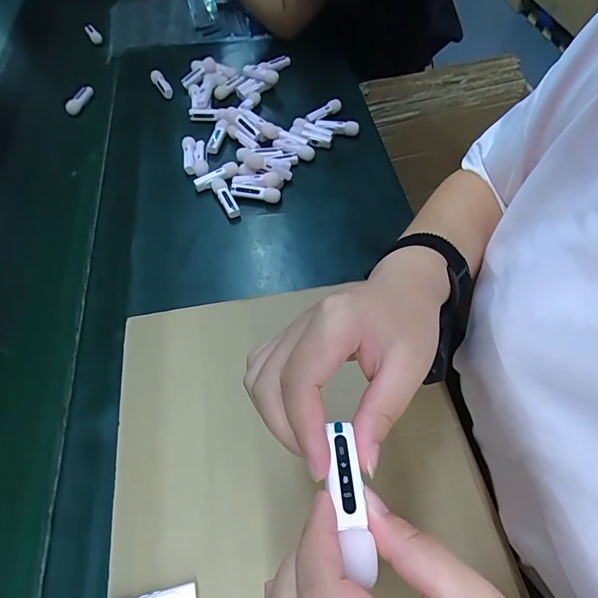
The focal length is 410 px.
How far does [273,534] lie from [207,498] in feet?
0.199

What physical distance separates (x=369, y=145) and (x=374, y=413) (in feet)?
1.600

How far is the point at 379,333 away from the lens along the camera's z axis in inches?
7.95

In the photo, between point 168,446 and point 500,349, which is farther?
point 168,446

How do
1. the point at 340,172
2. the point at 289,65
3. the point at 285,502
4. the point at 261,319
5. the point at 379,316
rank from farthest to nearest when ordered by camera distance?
1. the point at 289,65
2. the point at 340,172
3. the point at 261,319
4. the point at 285,502
5. the point at 379,316

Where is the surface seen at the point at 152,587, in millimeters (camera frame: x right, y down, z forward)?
(-105, 208, 295)

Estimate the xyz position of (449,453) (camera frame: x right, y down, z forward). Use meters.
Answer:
(0.129, 0.133, 0.352)

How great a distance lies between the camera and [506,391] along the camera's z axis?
0.817 feet

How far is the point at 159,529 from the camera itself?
321 mm

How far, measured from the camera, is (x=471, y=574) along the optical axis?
6.29 inches

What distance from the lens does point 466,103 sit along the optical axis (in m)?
0.716

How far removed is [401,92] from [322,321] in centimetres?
66.3

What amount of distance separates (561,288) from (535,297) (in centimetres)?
1.7

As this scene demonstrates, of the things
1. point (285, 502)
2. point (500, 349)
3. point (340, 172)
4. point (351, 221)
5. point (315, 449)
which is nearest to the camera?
point (315, 449)

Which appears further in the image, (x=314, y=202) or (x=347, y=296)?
(x=314, y=202)

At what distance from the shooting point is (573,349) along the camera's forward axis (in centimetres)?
21.2

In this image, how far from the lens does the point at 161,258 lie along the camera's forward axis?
0.490 m

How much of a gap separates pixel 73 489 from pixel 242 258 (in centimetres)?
28.6

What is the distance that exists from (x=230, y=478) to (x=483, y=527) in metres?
0.209

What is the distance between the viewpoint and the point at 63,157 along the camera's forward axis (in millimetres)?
580

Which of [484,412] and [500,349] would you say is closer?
[500,349]

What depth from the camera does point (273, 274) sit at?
0.481 meters

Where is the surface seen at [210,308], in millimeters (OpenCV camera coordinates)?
(-93, 10, 427)
